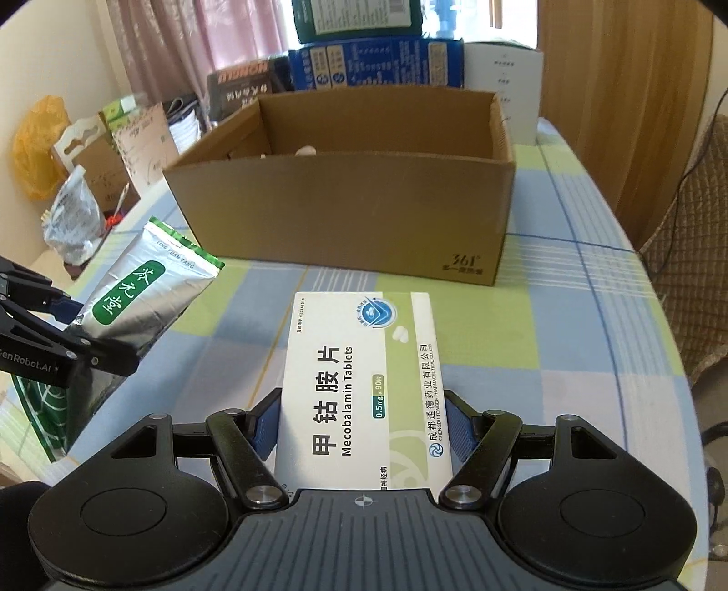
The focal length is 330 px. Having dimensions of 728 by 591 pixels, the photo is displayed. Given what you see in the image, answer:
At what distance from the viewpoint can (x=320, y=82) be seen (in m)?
0.472

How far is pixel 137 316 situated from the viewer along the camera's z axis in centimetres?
18.8

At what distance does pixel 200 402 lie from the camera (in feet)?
0.842

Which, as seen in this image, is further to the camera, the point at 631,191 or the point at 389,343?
the point at 631,191

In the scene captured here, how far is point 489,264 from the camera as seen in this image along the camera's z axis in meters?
0.283

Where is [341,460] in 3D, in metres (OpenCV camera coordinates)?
(-0.008, 0.053, 0.115)

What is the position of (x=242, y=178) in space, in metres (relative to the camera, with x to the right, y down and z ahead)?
(-0.108, -0.121, 0.274)

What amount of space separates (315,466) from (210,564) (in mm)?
79

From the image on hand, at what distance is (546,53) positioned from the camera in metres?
0.469

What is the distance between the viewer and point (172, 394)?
26.3 cm

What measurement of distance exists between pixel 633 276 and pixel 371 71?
0.474 meters

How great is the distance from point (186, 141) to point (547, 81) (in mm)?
1501

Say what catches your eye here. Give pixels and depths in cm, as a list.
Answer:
- white medicine box [364, 387]: 13.2 cm
- cardboard box [345, 218]: 28.5 cm

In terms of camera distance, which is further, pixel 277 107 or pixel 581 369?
pixel 277 107

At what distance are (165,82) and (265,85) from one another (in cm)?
151.7

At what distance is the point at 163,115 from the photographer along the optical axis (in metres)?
1.115

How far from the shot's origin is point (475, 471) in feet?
0.213

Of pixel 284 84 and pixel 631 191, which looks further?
pixel 631 191
